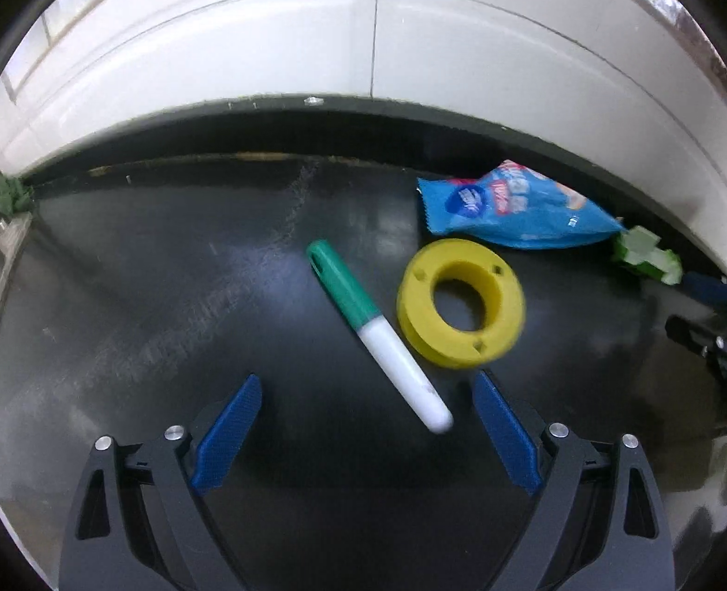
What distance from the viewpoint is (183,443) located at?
6.2 centimetres

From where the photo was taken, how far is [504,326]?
10.8 centimetres

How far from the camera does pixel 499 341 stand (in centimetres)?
10.6

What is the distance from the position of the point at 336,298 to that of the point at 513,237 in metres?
0.10

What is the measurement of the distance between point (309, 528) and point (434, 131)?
7.91 inches

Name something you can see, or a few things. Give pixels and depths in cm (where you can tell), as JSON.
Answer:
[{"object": "green-capped marker", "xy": [380, 336], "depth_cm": 11.2}, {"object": "yellow plastic spool", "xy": [461, 303], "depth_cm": 13.1}, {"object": "white wall", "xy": [271, 55]}, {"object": "black countertop", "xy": [178, 296], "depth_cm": 12.7}, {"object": "blue snack wrapper", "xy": [513, 213], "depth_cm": 12.8}]

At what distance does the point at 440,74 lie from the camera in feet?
0.36

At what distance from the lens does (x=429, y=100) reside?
127 millimetres

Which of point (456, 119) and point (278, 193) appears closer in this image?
point (456, 119)

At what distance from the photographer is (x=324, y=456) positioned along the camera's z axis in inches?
4.06

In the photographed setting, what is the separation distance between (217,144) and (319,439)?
0.612 feet

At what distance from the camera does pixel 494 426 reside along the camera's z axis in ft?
0.28

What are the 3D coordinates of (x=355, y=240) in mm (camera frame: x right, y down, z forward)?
(-4, -28, 142)

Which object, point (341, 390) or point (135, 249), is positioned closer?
point (341, 390)

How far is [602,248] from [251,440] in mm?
246

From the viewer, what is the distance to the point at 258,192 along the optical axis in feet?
0.50

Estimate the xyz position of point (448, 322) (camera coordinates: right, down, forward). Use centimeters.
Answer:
(3.9, 1.2, 12.7)
